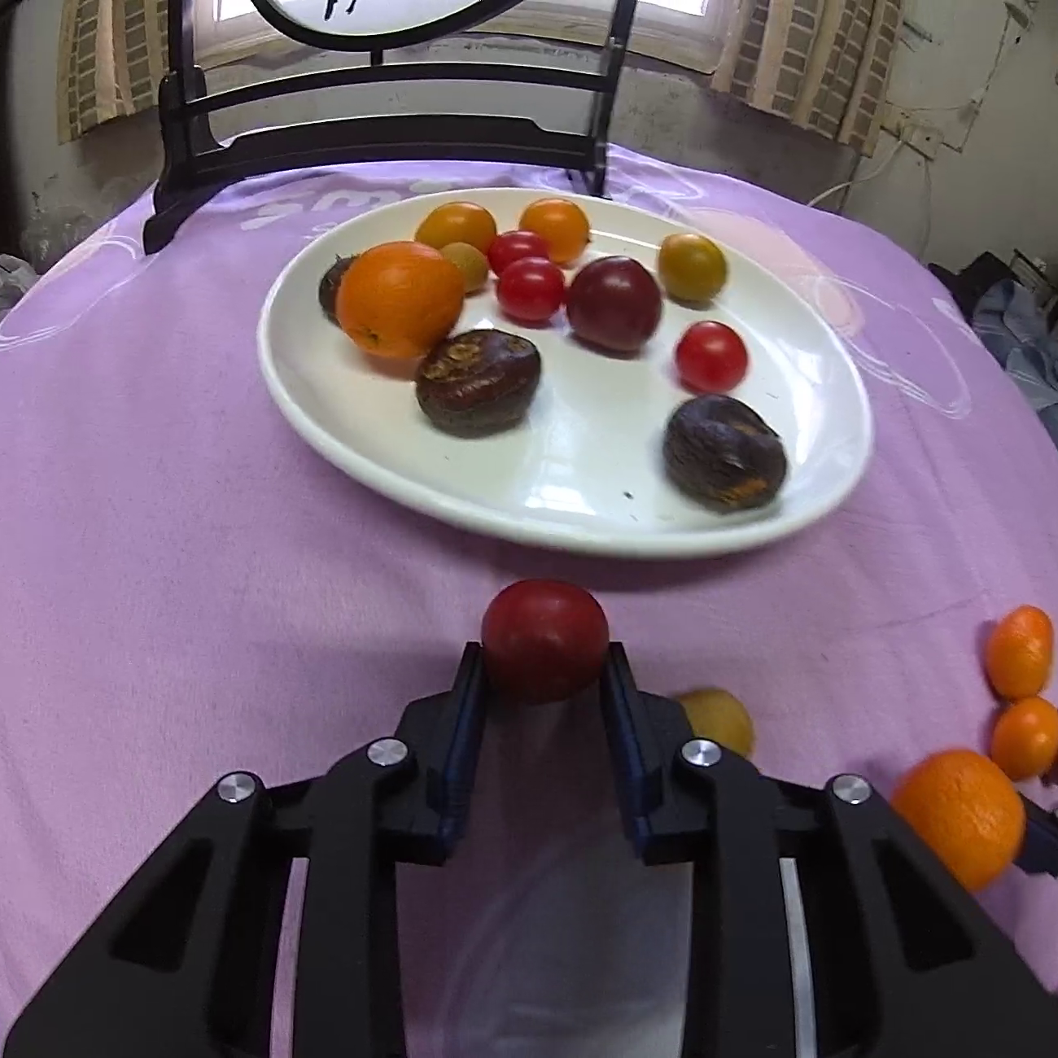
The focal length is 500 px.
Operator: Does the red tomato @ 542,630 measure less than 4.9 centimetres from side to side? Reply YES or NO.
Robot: YES
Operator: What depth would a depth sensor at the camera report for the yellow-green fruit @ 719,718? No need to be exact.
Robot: roughly 11 centimetres
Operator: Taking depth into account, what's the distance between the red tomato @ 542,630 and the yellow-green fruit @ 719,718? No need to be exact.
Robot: roughly 5 centimetres
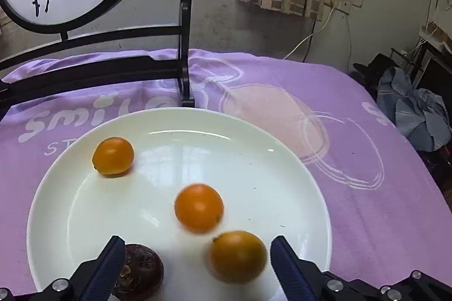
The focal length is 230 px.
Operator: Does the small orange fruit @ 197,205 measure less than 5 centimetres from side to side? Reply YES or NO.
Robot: YES
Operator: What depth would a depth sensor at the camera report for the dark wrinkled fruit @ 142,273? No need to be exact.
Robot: roughly 14 centimetres
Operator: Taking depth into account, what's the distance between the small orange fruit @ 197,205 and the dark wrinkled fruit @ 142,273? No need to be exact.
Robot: roughly 7 centimetres
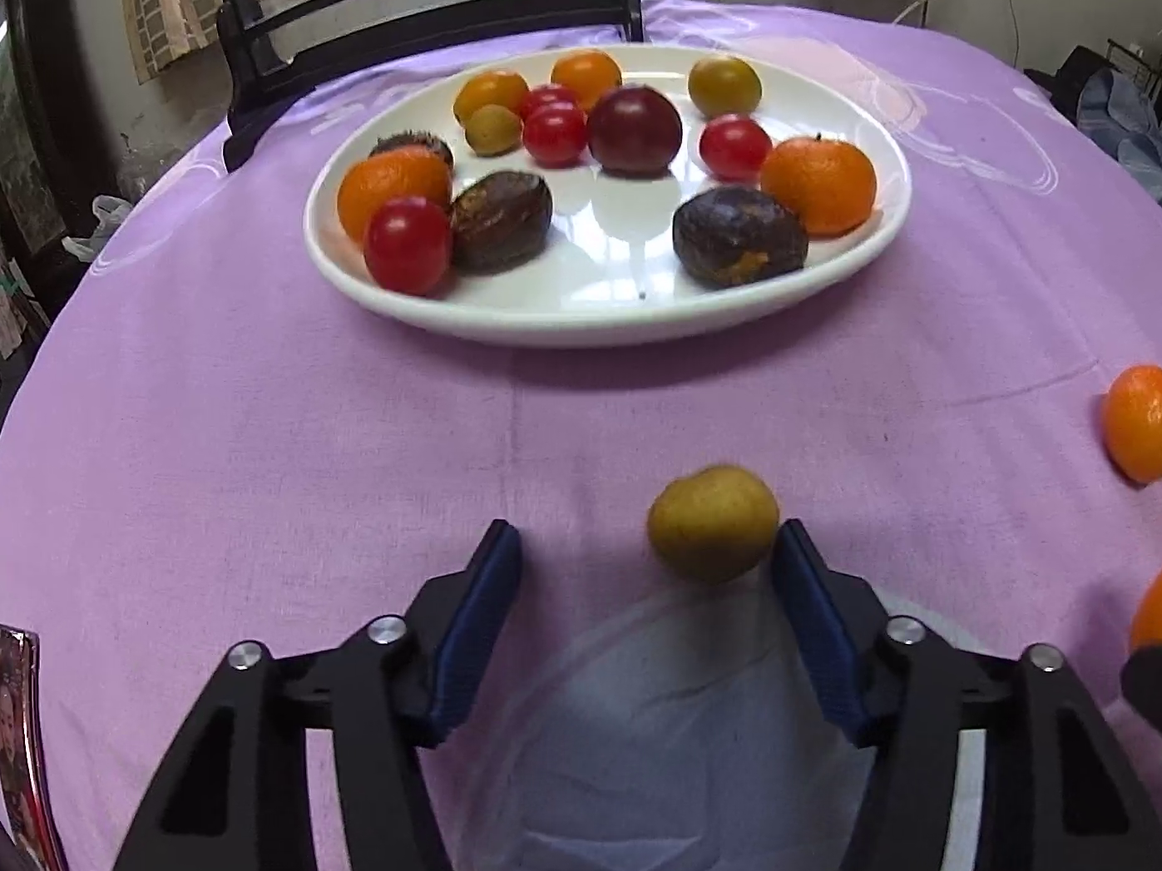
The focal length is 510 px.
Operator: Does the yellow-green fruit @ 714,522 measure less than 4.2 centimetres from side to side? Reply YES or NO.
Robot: YES
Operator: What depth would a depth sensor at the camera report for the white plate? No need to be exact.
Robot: roughly 17 centimetres
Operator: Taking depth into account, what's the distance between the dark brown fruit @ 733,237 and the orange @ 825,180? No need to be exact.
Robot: roughly 5 centimetres
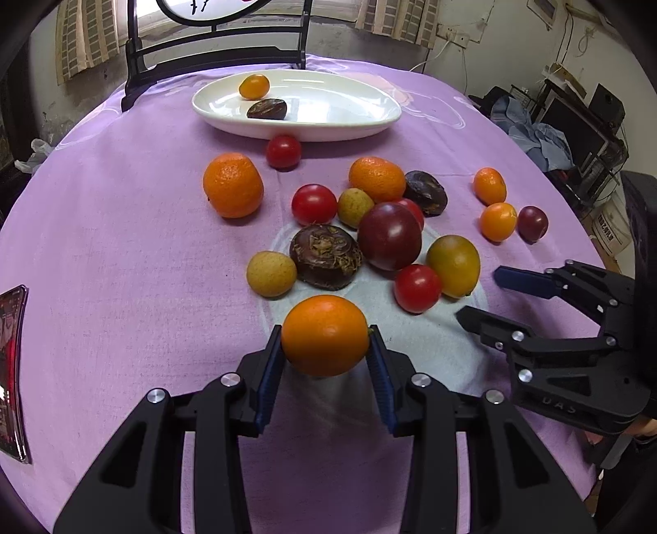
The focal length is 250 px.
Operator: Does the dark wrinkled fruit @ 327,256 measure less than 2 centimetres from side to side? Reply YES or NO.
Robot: NO
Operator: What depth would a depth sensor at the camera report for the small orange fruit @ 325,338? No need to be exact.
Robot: roughly 10 centimetres
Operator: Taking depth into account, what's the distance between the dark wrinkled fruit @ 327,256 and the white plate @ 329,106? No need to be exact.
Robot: roughly 26 centimetres
